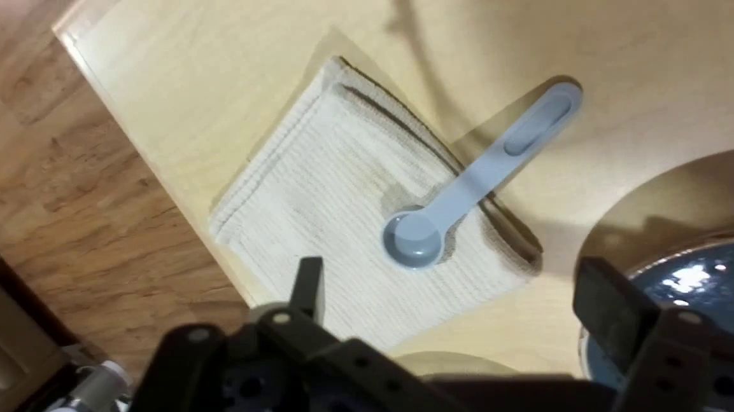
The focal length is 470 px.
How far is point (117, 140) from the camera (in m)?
1.801
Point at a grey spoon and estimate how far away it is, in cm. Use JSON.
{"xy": [473, 185], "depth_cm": 27.5}
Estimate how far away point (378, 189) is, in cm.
31.1
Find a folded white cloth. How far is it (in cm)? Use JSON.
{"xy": [330, 185], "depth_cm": 32.8}
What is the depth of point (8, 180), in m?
2.345
